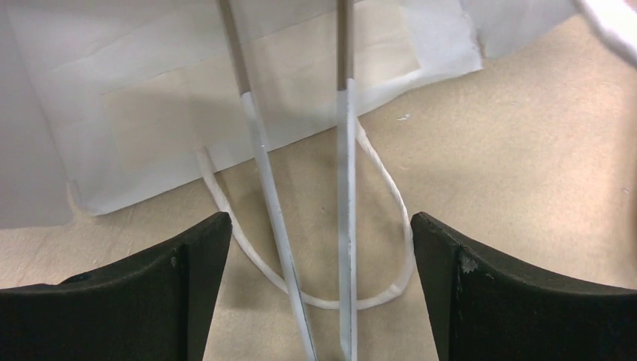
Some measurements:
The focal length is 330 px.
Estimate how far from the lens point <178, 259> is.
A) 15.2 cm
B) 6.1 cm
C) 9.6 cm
C

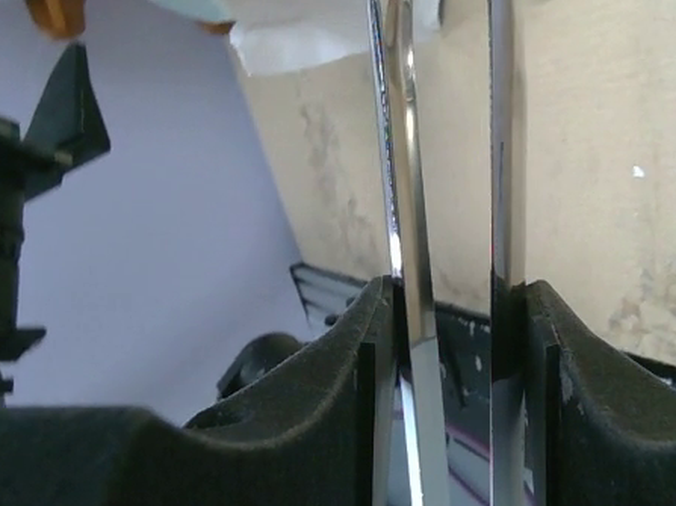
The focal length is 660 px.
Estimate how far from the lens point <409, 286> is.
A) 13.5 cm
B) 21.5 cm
A

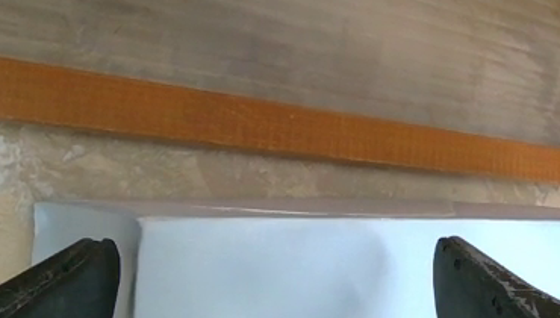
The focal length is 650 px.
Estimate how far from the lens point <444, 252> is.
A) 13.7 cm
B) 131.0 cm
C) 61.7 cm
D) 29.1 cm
A

